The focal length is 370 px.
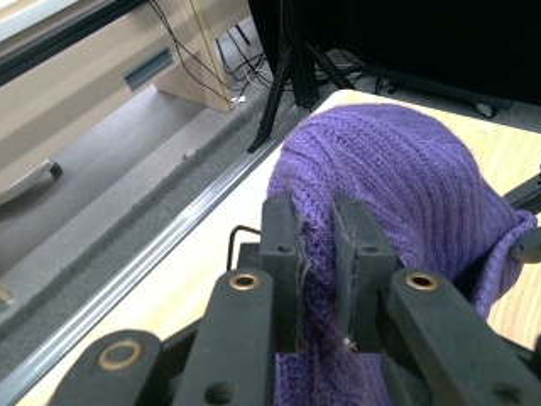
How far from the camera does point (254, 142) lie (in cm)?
146.4

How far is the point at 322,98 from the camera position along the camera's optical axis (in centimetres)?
165.0

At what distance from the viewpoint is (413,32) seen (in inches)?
52.74

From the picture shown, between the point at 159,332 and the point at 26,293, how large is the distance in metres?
1.127

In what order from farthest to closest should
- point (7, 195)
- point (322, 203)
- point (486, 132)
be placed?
point (7, 195) → point (486, 132) → point (322, 203)

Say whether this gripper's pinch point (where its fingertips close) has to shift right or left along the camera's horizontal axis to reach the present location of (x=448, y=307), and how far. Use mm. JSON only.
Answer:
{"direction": "right", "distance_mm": 20}

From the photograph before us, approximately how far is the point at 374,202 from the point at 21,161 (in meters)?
1.308

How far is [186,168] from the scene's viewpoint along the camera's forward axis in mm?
1489

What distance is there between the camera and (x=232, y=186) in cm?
136.0

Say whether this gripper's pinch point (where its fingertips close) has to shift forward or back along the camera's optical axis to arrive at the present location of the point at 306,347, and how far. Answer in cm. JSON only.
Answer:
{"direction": "back", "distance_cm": 1.9}

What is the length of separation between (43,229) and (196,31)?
98.2cm

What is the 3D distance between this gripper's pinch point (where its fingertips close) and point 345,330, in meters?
0.037

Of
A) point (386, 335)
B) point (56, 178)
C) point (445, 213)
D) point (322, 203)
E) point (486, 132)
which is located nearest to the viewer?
point (386, 335)

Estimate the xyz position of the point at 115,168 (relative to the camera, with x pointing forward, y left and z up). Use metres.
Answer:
(1.593, 0.670, 0.150)

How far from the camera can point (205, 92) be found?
1.665m

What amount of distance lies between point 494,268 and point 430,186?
87 mm

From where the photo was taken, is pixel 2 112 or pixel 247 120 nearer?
pixel 2 112

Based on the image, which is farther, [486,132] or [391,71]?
[391,71]

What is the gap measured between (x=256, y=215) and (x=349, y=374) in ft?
1.259

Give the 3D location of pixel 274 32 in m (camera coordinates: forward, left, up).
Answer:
(1.493, -0.017, 0.693)

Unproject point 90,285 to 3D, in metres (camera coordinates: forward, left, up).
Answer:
(1.222, 0.599, -0.273)

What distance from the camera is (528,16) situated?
1060mm

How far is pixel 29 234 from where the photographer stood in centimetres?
144.1

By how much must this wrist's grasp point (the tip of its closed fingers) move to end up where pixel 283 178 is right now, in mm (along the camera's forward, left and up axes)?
(10, 6, 16)

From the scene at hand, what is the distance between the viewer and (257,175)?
528mm

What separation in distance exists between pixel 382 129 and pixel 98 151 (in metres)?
1.792

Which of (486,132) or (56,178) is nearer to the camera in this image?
(486,132)
